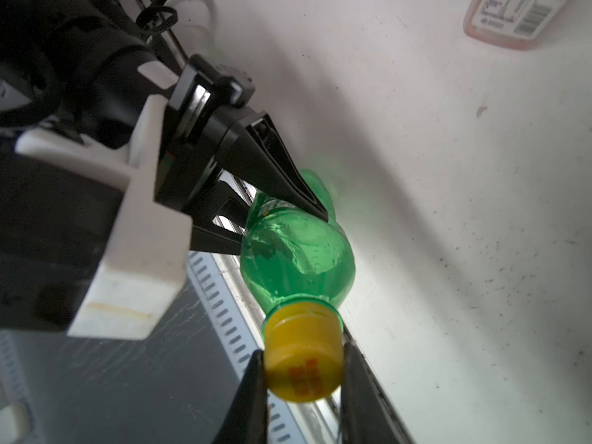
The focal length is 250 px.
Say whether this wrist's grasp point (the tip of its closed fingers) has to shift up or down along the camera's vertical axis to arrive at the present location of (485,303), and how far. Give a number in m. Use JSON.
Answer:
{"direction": "down", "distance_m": 0.020}

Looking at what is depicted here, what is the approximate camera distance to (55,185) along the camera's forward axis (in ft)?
0.207

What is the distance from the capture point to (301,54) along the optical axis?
0.921ft

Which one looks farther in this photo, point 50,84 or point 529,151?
point 529,151

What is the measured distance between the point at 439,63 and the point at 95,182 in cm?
29.2

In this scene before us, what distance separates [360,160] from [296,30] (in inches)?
6.30

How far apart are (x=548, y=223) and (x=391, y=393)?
204mm

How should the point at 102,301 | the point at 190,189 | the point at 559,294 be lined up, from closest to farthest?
the point at 102,301
the point at 190,189
the point at 559,294

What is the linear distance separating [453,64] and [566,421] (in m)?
0.311

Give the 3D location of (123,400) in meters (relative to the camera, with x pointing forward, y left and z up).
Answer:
(0.338, 0.227, -0.219)

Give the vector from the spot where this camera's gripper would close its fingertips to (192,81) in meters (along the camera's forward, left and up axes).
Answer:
(0.012, 0.048, 0.106)

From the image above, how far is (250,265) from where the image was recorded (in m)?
0.122

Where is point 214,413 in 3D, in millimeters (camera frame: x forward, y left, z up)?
(299, 95, -210)

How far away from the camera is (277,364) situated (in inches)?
3.07

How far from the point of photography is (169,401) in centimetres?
31.7

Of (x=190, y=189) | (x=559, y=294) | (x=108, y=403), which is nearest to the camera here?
(x=190, y=189)

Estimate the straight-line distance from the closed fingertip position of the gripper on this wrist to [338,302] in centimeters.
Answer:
2.8

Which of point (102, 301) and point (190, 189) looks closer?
point (102, 301)

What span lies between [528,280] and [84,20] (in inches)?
13.77

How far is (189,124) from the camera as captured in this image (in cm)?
11.7

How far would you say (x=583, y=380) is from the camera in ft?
0.659

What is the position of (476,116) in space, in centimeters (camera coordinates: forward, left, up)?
(22.8, -17.1, 9.3)

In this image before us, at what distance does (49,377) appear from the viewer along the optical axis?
1.244 ft

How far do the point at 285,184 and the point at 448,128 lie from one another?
19.4cm

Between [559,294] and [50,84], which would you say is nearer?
[50,84]

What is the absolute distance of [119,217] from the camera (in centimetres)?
6.8

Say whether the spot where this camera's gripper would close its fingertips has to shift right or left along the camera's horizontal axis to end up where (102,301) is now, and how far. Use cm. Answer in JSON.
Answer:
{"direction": "left", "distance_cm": 5.3}
